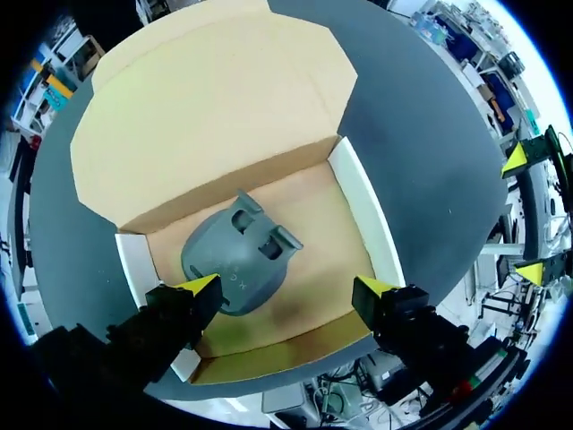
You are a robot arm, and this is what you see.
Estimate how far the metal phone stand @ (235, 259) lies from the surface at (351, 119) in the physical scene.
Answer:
roughly 16.9 centimeters
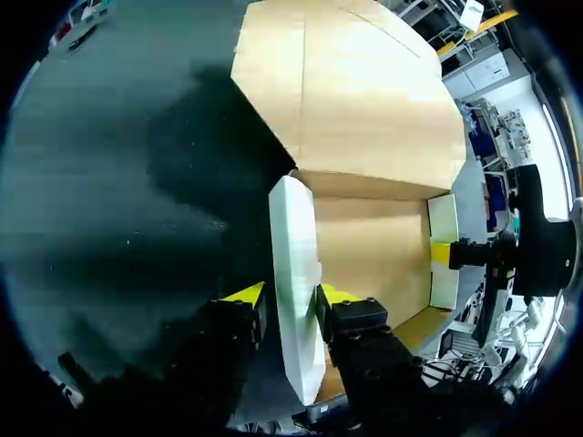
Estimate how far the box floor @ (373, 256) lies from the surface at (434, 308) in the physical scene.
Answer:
roughly 13.2 centimeters
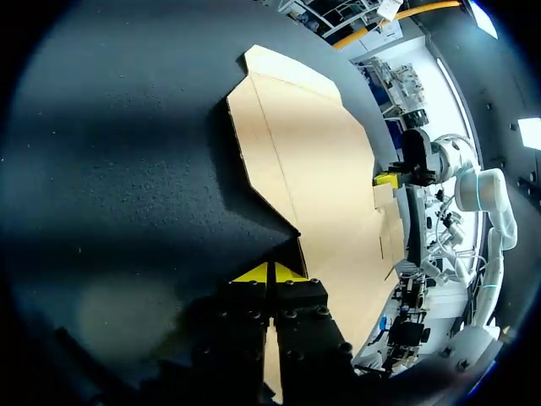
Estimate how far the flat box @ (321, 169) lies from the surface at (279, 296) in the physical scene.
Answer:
roughly 12.2 centimeters
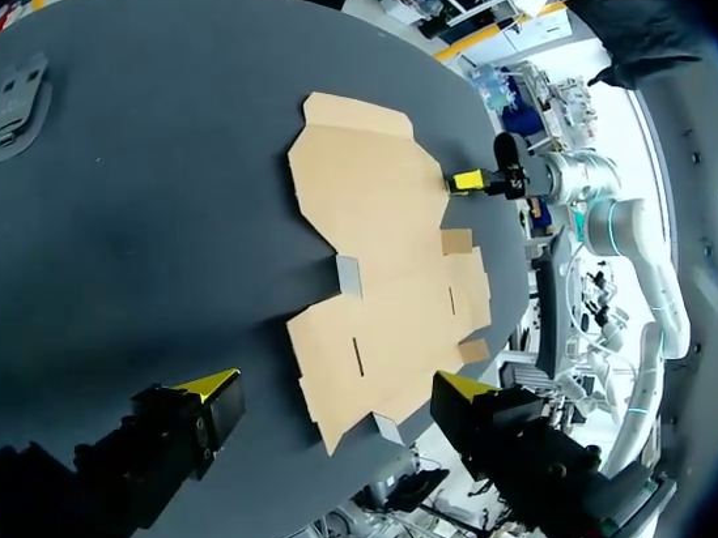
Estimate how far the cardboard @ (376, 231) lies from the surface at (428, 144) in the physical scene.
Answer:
roughly 20.8 centimeters
